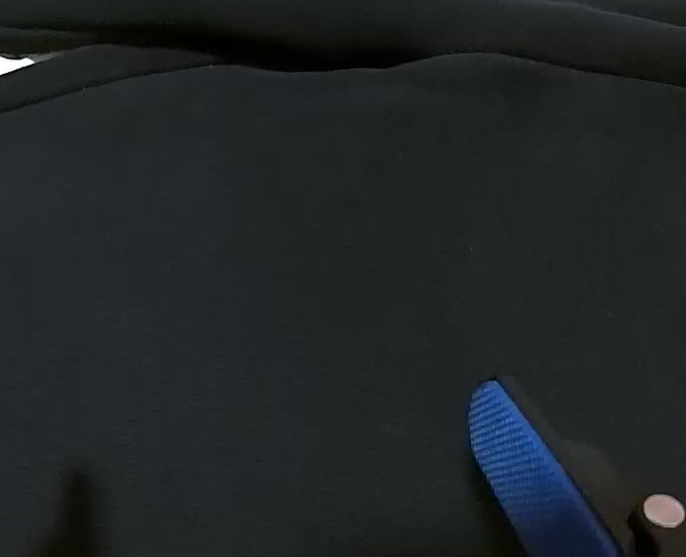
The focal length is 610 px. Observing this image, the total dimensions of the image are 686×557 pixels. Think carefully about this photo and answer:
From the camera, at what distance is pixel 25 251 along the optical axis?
0.174 metres

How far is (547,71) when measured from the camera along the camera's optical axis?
0.746 feet

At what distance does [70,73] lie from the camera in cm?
21.5

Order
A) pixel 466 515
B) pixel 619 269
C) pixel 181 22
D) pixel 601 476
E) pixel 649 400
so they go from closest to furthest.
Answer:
1. pixel 601 476
2. pixel 466 515
3. pixel 649 400
4. pixel 619 269
5. pixel 181 22

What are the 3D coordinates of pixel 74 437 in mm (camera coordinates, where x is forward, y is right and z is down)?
(143, -67, 43)

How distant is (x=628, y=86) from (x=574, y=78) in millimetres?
28

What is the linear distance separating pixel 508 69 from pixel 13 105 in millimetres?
196

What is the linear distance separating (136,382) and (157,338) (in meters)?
0.014

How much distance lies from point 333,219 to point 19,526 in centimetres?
12.7

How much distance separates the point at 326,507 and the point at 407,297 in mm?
65

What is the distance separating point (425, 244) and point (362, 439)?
0.212 feet

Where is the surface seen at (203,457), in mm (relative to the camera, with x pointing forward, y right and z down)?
(145, -33, 45)

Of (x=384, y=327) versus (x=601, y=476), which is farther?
(x=384, y=327)

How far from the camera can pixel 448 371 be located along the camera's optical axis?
0.544 feet

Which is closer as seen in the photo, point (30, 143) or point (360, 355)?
point (360, 355)

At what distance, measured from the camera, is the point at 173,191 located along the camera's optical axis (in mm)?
191

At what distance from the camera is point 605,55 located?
0.235 meters

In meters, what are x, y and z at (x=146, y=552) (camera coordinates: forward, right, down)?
(0.129, -0.043, 0.066)

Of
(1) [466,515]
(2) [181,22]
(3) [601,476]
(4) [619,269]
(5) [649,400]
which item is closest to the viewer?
(3) [601,476]

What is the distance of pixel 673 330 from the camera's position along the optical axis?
7.01 inches

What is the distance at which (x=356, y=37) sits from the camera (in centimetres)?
22.6

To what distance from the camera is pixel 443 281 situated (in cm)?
18.1

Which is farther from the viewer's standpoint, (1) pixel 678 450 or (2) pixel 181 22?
(2) pixel 181 22
